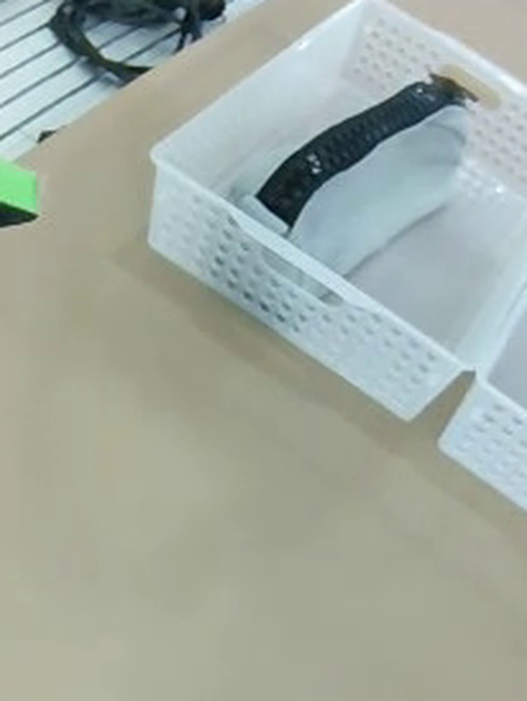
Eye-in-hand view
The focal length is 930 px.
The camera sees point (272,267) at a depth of 0.509 m.
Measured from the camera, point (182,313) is 0.543 m away.
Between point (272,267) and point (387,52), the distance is 0.282 m.
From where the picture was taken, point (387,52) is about 0.698 m away.
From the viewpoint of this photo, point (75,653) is 0.406 m away.
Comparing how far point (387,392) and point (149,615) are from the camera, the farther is point (387,392).
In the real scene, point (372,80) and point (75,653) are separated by 0.502 m, point to point.
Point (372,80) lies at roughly 0.718 m from the camera.
